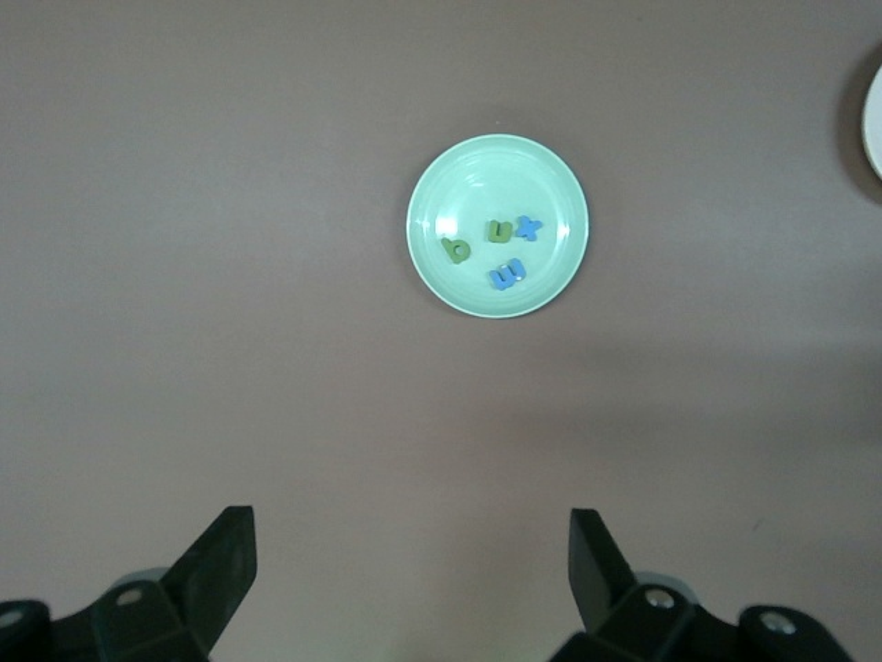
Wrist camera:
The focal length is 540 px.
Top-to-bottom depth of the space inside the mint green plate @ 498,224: 20 mm
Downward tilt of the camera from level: 83°
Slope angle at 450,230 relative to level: 5°
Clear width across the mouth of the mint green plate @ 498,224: 187 mm
